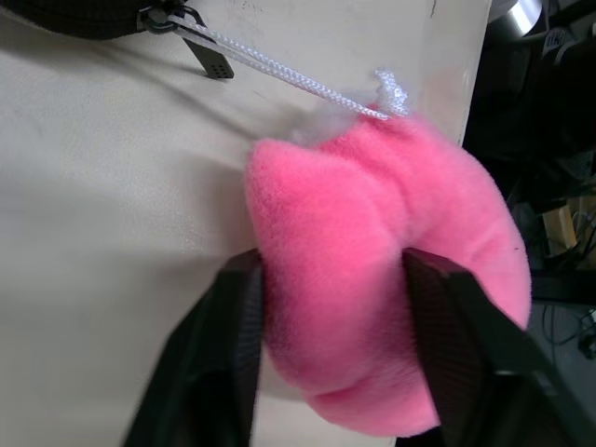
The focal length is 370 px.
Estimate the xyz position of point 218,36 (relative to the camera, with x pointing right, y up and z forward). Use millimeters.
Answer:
(-21, 49, 96)

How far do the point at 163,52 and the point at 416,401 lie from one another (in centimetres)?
11.9

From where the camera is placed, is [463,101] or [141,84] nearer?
[141,84]

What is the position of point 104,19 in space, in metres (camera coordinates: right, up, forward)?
(-0.045, 0.047, 0.084)

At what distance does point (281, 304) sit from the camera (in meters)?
0.082

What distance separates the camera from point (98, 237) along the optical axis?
9.6 cm

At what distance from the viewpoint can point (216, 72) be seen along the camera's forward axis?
0.112 metres

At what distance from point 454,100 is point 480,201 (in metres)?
0.102

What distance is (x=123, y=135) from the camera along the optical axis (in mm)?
101

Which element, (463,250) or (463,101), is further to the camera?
(463,101)

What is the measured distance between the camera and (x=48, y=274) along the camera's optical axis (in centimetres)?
9.0

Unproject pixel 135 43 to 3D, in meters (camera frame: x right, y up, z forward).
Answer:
(-0.046, 0.051, 0.104)

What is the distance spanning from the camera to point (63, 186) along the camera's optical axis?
93 mm

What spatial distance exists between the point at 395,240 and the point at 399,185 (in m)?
0.014

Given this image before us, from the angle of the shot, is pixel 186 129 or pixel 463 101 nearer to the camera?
pixel 186 129

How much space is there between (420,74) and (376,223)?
0.375 ft

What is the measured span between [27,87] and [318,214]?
0.263ft

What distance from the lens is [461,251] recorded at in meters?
0.100

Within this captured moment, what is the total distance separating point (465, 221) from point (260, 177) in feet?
0.186

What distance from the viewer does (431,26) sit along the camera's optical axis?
6.80 inches

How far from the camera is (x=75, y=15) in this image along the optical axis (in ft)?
0.266
